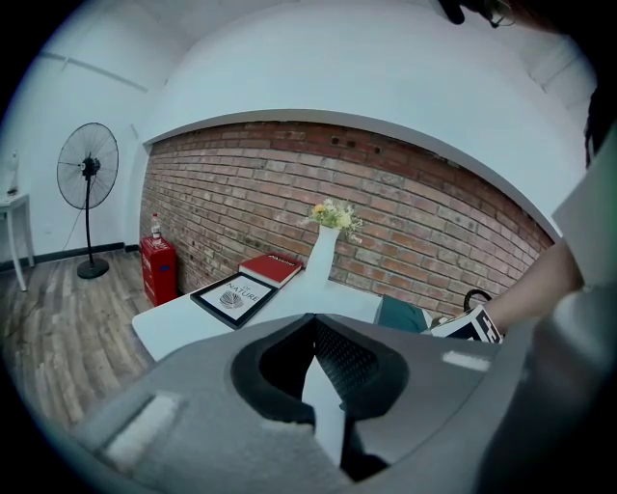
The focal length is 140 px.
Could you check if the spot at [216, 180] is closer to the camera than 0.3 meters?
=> No.
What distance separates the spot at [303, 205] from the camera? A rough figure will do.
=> 0.65 meters.
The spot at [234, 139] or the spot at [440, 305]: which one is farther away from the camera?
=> The spot at [234, 139].
